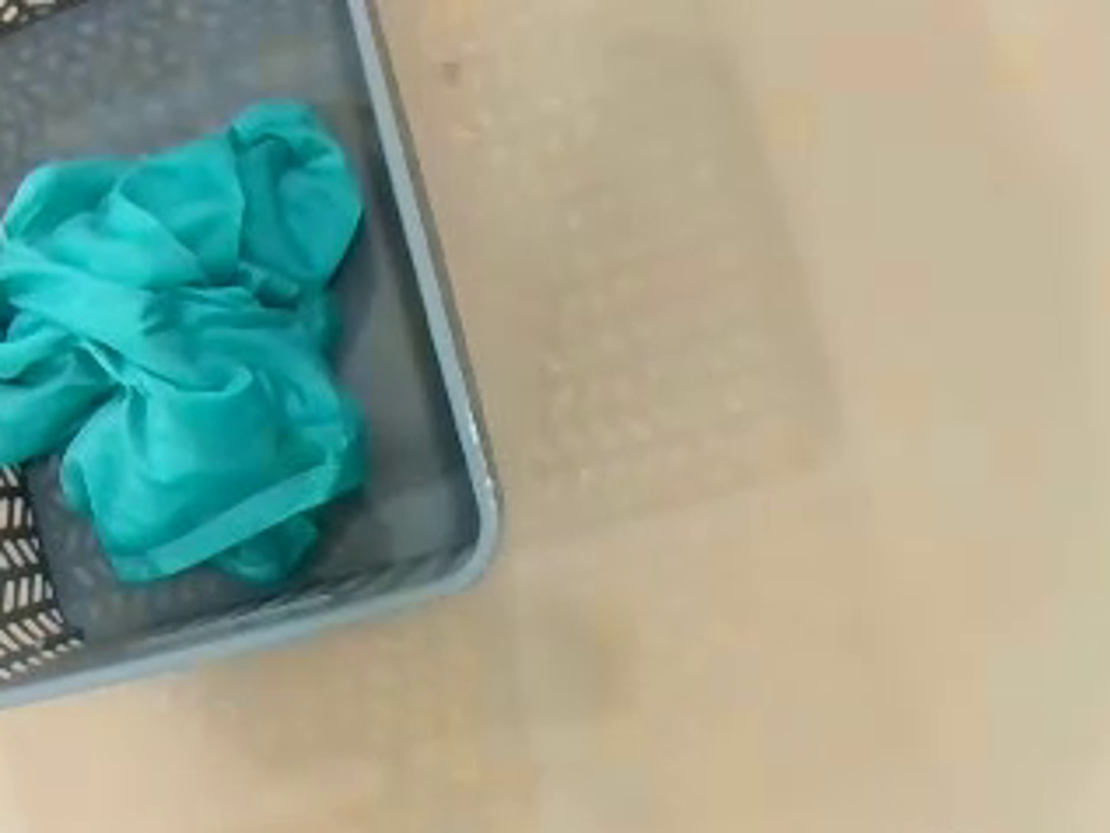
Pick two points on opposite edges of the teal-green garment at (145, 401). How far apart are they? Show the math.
Physical size ≈ 16.4 cm
Endpoints: (145, 155), (145, 582)
Apparent size = 582 - 155 = 427 px
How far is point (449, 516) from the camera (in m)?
0.515
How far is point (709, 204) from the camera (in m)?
0.511
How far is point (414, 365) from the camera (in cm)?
51.4
